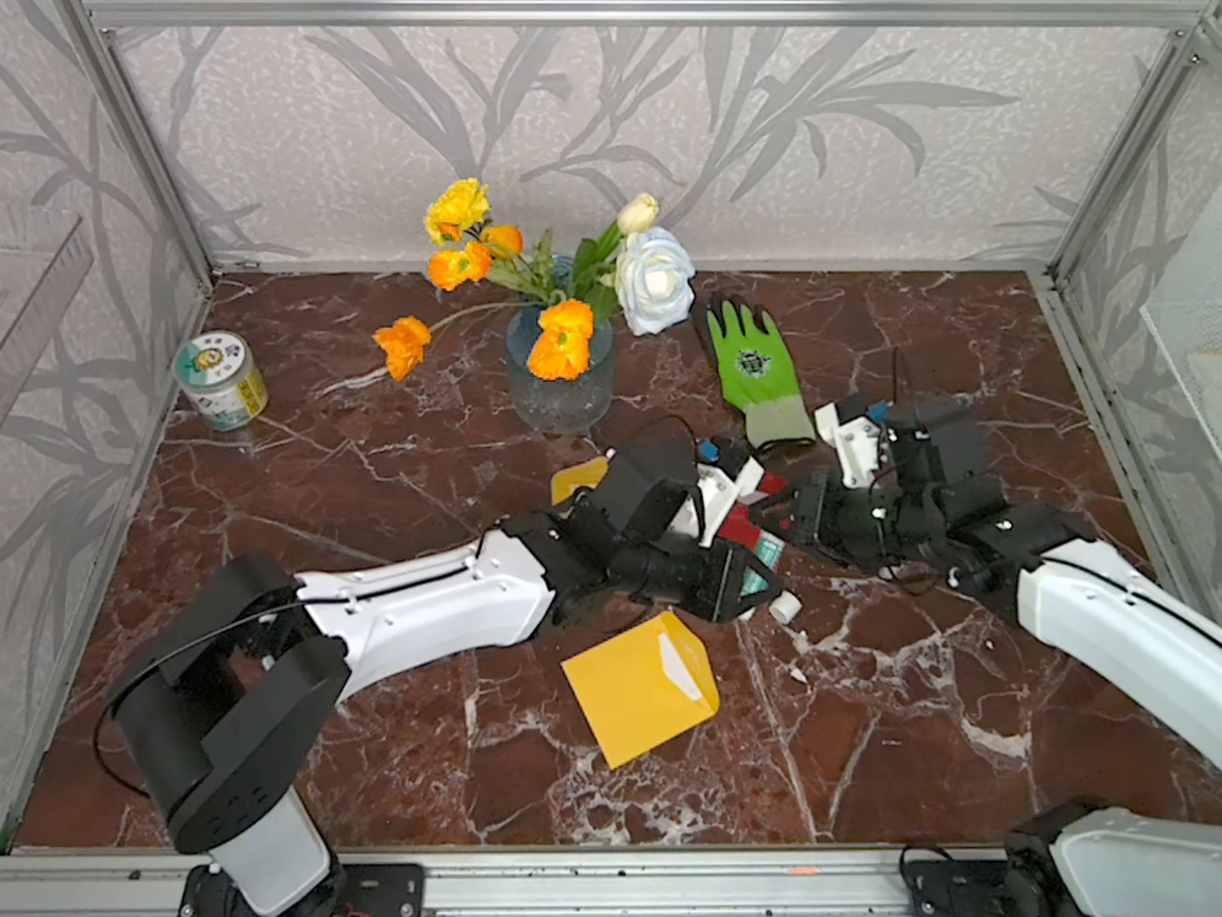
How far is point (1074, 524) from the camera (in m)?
0.607
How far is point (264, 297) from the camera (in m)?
1.208
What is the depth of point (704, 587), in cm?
73.1
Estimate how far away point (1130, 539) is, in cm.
98.0
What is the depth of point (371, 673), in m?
0.509
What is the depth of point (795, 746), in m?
0.840
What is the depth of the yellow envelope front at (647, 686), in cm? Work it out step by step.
Actual size ≈ 13.2 cm
Endpoints: (585, 717), (709, 655)
Apparent size = √((709 − 585)² + (717 − 655)²) = 139 px
Focal length ≈ 900 px
Depth = focal length × actual size ÷ apparent size = 900 × 13.2 ÷ 139 = 85.5 cm
